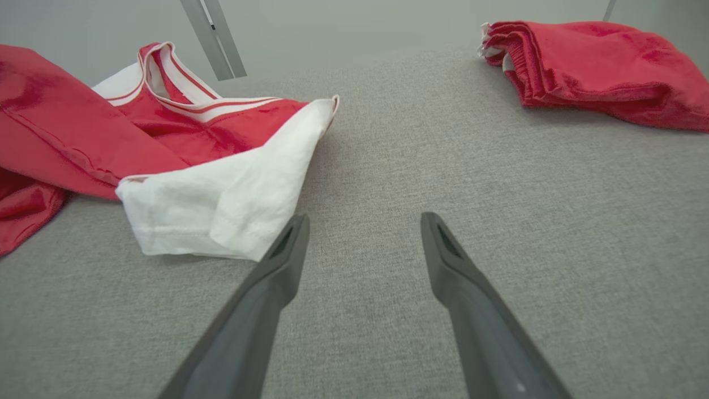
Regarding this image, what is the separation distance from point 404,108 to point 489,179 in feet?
0.354

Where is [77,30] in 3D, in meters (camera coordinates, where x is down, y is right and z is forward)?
(-0.384, -0.626, 0.588)

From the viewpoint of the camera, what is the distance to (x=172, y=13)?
597 mm

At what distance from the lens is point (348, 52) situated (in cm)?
70.9

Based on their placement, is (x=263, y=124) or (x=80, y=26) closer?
(x=263, y=124)

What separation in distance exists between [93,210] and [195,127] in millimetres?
106

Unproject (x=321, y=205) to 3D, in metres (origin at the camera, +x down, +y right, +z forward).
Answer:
(0.004, -0.022, 0.187)

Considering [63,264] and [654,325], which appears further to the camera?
[63,264]

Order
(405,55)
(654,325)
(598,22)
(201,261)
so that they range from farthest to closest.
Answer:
1. (405,55)
2. (598,22)
3. (201,261)
4. (654,325)

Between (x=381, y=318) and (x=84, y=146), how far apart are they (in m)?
0.260

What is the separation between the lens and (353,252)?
16.2cm

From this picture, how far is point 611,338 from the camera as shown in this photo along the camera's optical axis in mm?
122

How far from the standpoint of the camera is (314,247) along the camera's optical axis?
0.546 ft

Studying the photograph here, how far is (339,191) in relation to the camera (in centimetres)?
19.3

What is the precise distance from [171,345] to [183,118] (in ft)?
0.678

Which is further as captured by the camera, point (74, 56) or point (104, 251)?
point (74, 56)

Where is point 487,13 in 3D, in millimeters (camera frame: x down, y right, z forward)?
(-463, 332, 684)

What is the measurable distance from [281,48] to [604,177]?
709 mm

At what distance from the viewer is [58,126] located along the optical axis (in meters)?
0.219

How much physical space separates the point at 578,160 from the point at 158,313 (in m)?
0.280

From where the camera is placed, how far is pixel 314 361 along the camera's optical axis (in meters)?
0.130

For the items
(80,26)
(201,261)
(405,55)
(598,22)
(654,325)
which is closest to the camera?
(654,325)

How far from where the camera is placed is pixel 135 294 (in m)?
0.160
